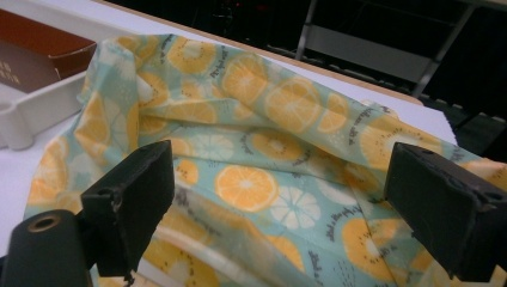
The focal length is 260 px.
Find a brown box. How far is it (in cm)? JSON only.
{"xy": [47, 54], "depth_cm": 21.6}
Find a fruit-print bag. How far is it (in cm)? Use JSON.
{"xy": [280, 219], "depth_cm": 19.9}
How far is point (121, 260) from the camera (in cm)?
6.4
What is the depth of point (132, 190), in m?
0.07
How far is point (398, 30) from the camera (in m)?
1.54
